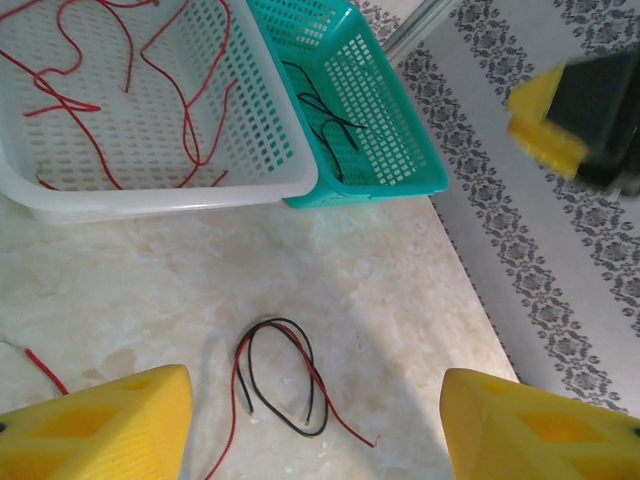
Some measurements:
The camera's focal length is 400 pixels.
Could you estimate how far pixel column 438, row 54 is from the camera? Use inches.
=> 30.0 in.
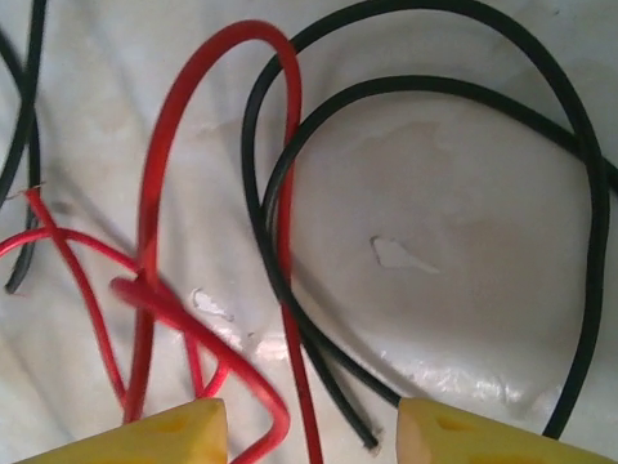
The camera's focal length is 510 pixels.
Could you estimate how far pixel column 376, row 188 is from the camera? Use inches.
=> 4.5 in.
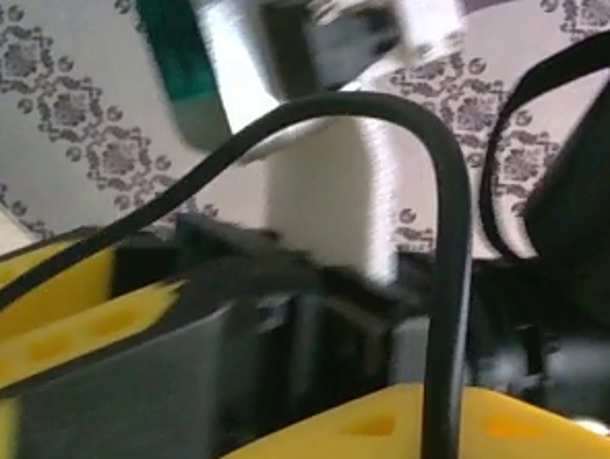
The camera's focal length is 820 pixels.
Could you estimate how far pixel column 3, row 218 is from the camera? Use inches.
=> 28.2 in.
